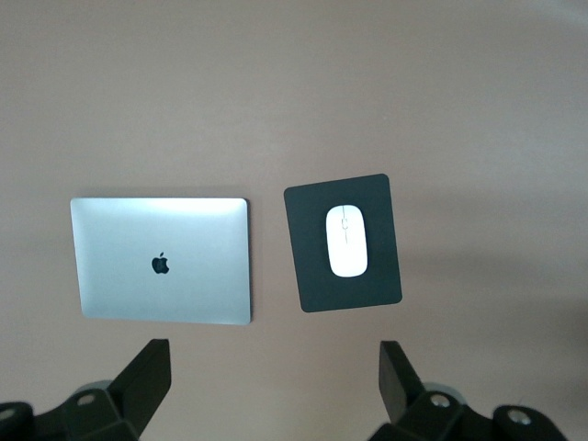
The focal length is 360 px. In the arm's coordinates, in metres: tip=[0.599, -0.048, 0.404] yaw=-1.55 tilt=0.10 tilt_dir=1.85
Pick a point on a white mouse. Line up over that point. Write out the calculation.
White mouse: pixel (345, 229)
Spot straight below the gripper: (316, 233)
Gap right in the image ≈ 0.045 m
Gap up in the image ≈ 0.010 m
Image right, in the arm's axes = (cos(yaw), sin(yaw)) = (cos(-1.55), sin(-1.55)) = (0.021, -1.000)
Image up, in the arm's axes = (-sin(yaw), cos(yaw)) = (1.000, 0.021)
Move = gap right * image right + gap up * image up = 0.045 * (0.021, -1.000) + 0.010 * (1.000, 0.021) = (0.011, -0.045) m
New position = tip + move = (0.599, -0.048) + (0.011, -0.045) = (0.610, -0.093) m
Length of the move = sqrt(0.011^2 + (-0.045)^2) = 0.046 m
Lined up to begin with (within 0.02 m)? 0.046 >= 0.02, so no
